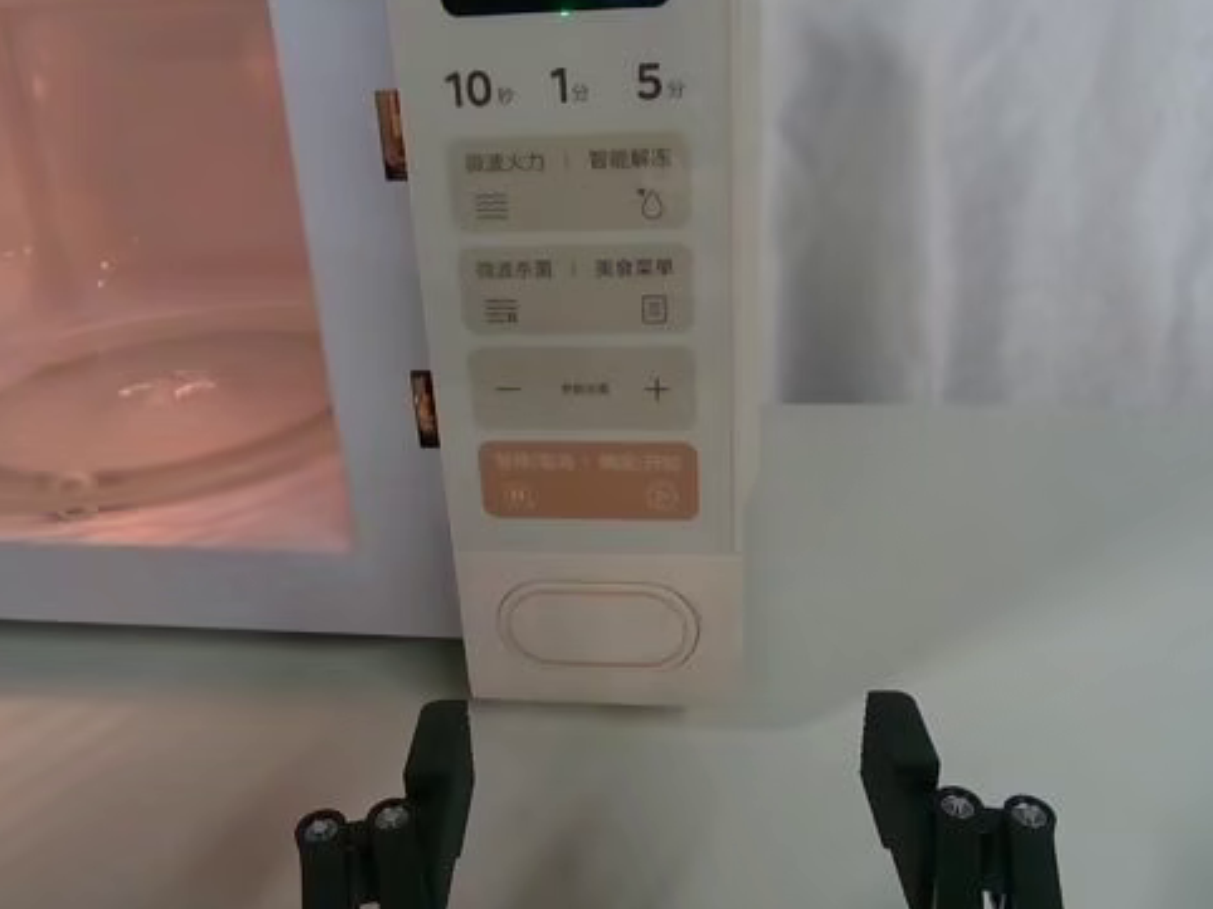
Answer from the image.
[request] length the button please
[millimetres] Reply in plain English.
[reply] close to 57 millimetres
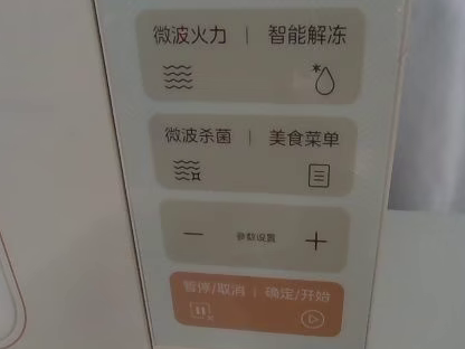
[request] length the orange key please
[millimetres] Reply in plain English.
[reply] close to 59 millimetres
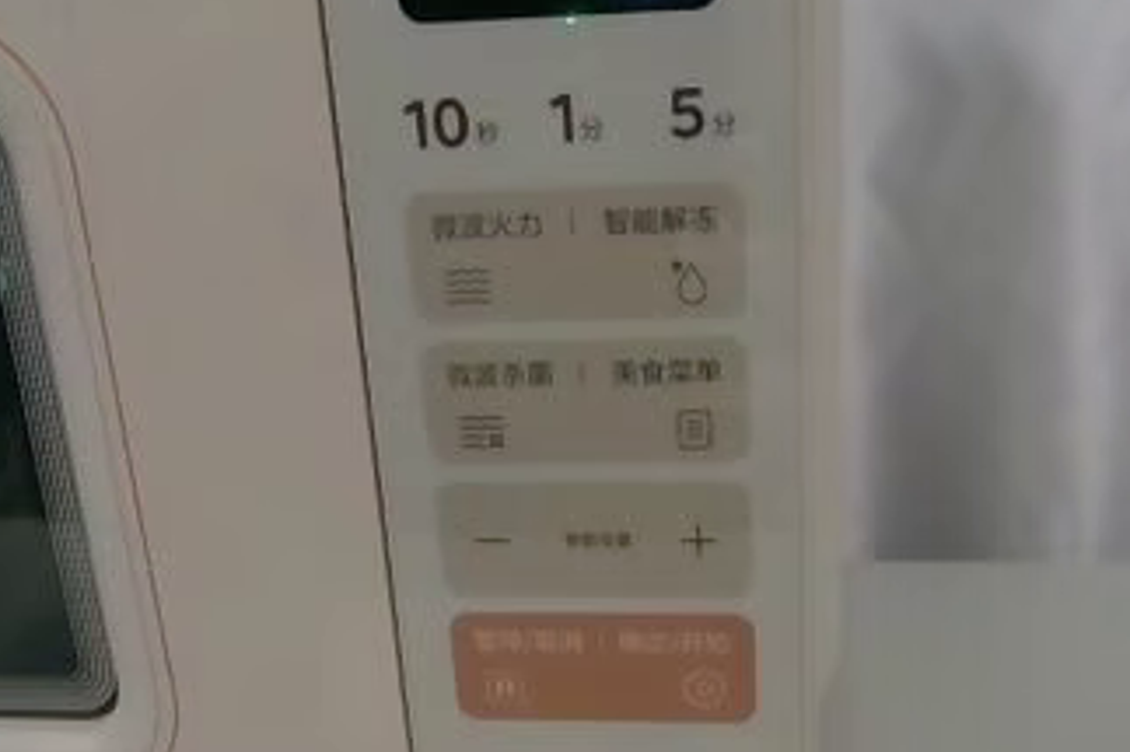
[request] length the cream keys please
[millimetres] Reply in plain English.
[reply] close to 57 millimetres
